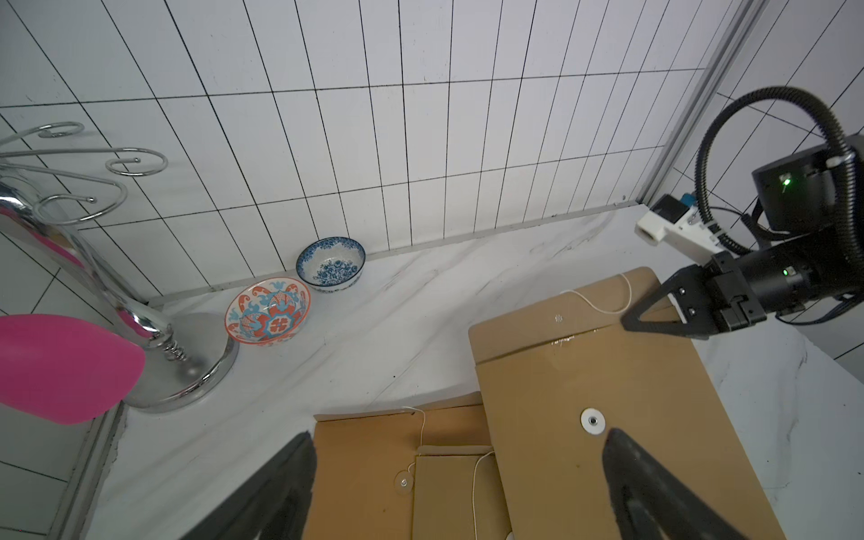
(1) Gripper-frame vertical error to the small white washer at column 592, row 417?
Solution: The gripper should go 0.173 metres down.
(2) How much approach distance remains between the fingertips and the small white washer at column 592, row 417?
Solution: 0.148 metres from the fingertips.
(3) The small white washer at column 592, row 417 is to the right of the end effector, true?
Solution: Yep.
